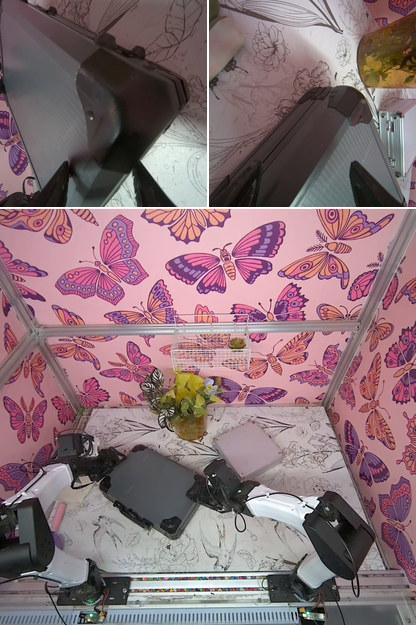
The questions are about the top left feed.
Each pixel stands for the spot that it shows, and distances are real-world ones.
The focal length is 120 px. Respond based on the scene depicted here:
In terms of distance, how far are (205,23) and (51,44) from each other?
0.440 feet

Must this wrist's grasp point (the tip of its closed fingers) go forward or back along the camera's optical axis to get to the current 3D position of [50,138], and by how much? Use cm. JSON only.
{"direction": "forward", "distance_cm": 2.0}

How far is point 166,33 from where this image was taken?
4.87 inches

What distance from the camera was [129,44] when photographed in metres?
0.153

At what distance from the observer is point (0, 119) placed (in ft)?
1.678

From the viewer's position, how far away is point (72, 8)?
8.60 inches

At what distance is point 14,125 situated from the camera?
0.550 meters

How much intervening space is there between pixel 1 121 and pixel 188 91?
2.221 ft

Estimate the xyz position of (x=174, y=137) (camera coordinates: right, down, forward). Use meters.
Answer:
(0.080, 0.035, 0.133)

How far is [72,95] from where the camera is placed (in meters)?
0.079

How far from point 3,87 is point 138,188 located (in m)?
0.352

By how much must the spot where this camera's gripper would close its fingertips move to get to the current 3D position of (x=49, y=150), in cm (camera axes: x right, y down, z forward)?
(-5.6, -0.3, 2.7)

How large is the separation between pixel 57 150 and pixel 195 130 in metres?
0.137

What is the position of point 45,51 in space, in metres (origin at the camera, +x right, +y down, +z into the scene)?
(-0.049, -0.041, 0.097)

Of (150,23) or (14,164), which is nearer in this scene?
(150,23)

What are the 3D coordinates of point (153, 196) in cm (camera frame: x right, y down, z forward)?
(2.6, 4.6, 6.3)

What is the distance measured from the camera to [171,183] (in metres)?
0.142

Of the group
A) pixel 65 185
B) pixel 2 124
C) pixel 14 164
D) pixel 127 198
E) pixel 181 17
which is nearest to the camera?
pixel 65 185

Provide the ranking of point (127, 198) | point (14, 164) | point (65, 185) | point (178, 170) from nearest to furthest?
point (65, 185) → point (178, 170) → point (127, 198) → point (14, 164)

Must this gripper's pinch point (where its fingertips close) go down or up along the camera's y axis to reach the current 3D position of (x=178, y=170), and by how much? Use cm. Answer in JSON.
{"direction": "down", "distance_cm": 2.2}

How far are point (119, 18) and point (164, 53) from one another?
0.256ft

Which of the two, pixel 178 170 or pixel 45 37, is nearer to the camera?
pixel 45 37

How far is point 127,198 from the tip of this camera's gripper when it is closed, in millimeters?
141

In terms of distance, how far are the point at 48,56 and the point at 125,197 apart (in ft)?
0.727

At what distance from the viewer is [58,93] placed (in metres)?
0.092

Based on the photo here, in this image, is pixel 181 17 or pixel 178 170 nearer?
pixel 181 17

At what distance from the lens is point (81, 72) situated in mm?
69
